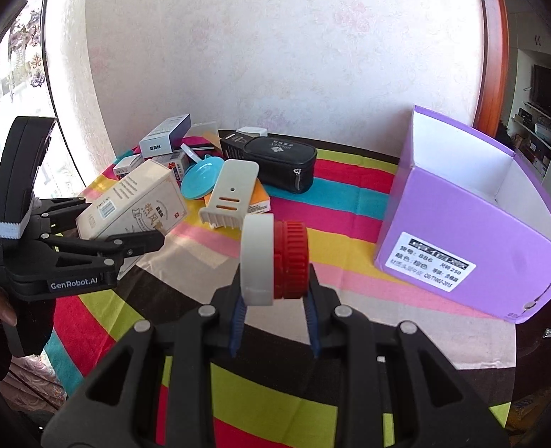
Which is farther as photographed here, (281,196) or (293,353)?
(281,196)

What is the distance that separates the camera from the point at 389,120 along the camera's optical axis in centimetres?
35.3

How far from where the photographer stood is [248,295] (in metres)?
0.091

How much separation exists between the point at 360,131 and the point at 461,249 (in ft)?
1.127

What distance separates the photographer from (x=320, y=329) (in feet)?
0.240

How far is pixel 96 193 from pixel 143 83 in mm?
317

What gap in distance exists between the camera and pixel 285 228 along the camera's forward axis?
9.9cm

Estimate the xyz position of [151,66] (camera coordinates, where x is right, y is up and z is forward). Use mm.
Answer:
(-338, 419, 402)

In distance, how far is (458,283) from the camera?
0.474 feet

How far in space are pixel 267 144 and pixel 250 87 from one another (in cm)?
24.4

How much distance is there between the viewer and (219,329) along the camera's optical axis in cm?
7.4

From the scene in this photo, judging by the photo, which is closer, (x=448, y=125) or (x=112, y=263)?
(x=112, y=263)

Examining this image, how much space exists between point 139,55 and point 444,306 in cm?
76.2

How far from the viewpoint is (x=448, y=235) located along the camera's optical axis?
12.9 centimetres

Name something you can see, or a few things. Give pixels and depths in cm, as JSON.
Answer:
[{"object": "cream plastic holder", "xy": [230, 193], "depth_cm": 24.2}, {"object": "open purple box", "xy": [461, 221], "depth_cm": 11.7}, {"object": "orange box", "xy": [260, 200], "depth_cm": 24.9}, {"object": "round red-and-white container", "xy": [273, 259], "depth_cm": 8.9}]

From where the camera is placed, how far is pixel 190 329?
0.224 ft

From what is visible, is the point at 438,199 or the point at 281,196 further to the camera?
the point at 281,196

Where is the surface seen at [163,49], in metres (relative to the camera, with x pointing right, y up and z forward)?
(-0.316, 0.481, 0.403)
